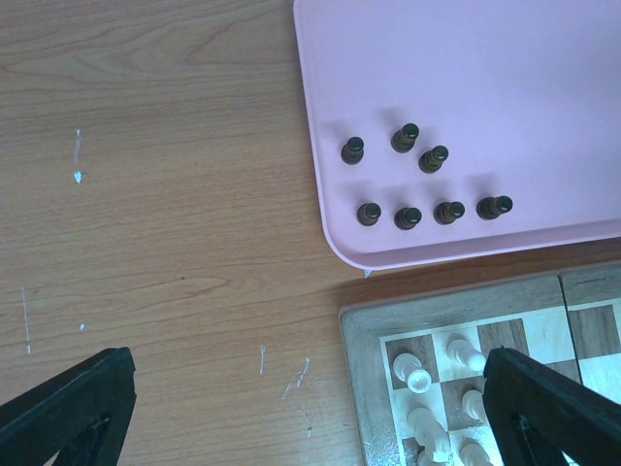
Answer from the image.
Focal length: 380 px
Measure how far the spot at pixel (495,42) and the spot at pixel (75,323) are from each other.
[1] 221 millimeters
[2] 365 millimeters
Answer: 2
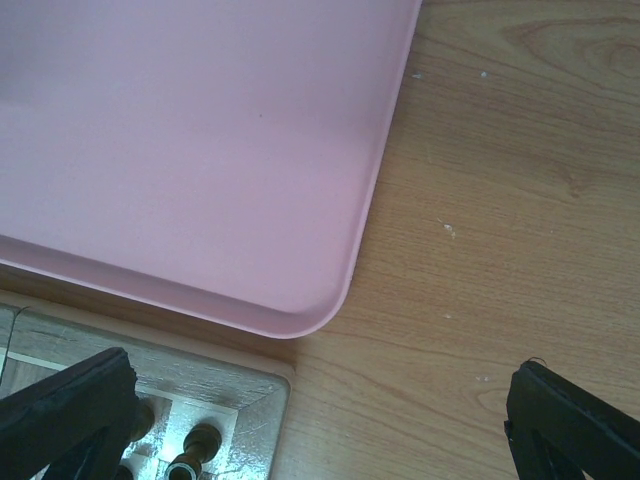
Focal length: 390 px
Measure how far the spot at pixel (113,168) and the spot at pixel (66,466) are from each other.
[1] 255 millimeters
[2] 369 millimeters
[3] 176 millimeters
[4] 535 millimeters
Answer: 3
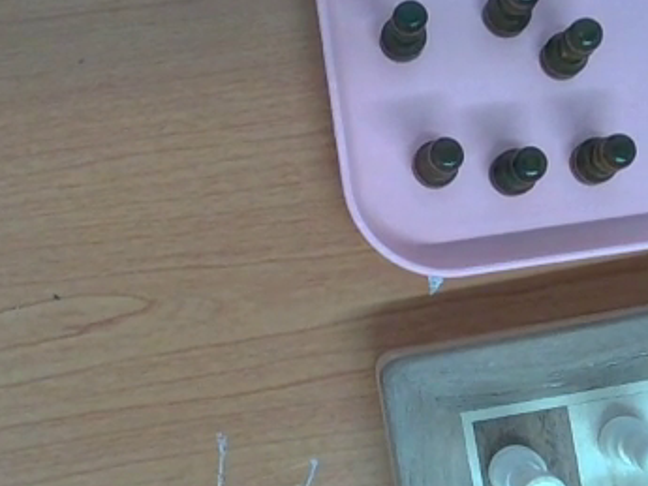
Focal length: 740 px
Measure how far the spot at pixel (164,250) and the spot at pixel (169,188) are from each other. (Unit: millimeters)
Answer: 21 millimeters
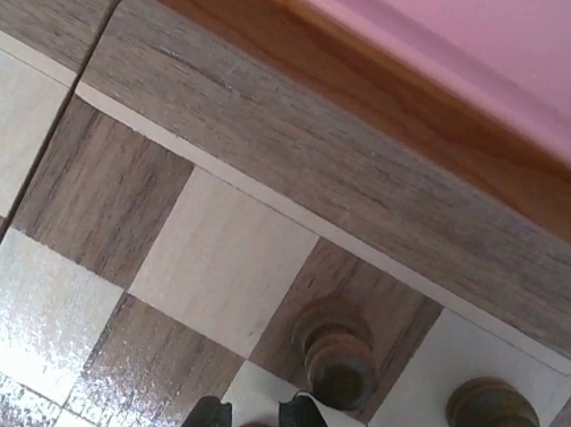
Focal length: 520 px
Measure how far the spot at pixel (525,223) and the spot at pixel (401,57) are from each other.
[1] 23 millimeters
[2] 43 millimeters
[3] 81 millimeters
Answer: 2
